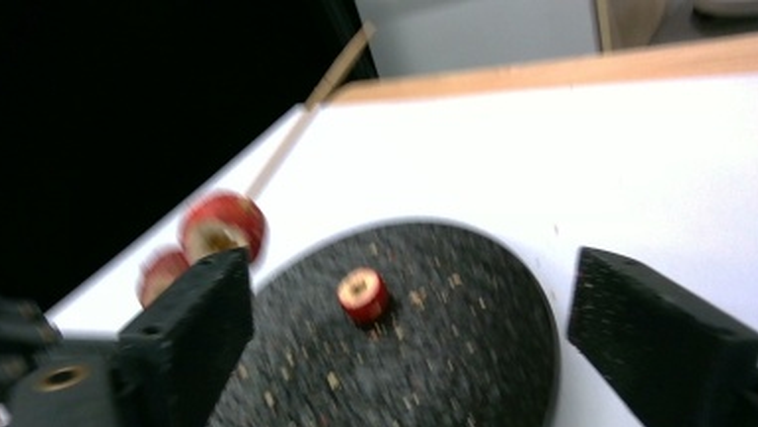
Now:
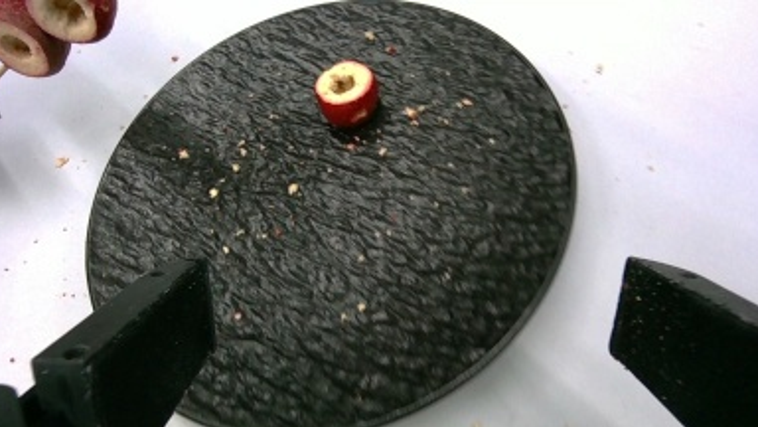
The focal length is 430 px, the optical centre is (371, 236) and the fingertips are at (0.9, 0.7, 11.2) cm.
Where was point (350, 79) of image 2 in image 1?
[362, 284]
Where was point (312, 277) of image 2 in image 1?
out of view
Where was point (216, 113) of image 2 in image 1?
[267, 337]
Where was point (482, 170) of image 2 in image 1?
[481, 328]
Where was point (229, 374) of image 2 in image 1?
out of view
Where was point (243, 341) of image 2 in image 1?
out of view
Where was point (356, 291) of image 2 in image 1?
out of view
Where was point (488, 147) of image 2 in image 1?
[480, 308]
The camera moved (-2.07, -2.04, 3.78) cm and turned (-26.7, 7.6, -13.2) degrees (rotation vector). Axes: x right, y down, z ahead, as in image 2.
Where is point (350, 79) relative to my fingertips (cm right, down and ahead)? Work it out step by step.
Same point in image 1: (362, 284)
Lens distortion: small
With the camera's turn undone = (362, 284) rotated by (26.7, -7.6, 13.2) degrees = (315, 67)
Parallax in x = 315 - 350 = -35 px
Pixels from centre = 315 - 371 = -56 px
Depth = (focal length · move right - pixels from centre · move ahead) / parallax = (430 · (-2.07) - (-56) · 3.78) / (-35) = (-890.1 - (-211.68)) / (-35) = -678.42 / (-35) = 19.4 cm
Right of the camera = (x - centre x) · depth / focal length = (350 - 371) · 19.4 / 430 = -0.9 cm
Down from the camera = (y - centre y) · depth / focal length = (79 - 236) · 19.4 / 430 = -7.1 cm
Offset = (right, down, depth) - fingertips = (-0.9, -7.1, 19.4) - (0.9, 0.7, 11.2) = (-1.8, -7.8, 8.2) cm
Between the fingers? no
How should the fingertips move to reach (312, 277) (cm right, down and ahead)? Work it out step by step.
Same point in image 1: out of view, so can't triangulate
Estimated depth ≈ 17.5 cm
Right of the camera = (x - centre x) · depth / focal length = (312 - 371) · 17.5 / 430 = -2.4 cm
Down from the camera = (y - centre y) · depth / focal length = (277 - 236) · 17.5 / 430 = 1.7 cm
Offset = (right, down, depth) - fingertips = (-2.4, 1.7, 17.5) - (0.9, 0.7, 11.2) = (-3.3, 1.0, 6.3) cm
Between the fingers? no
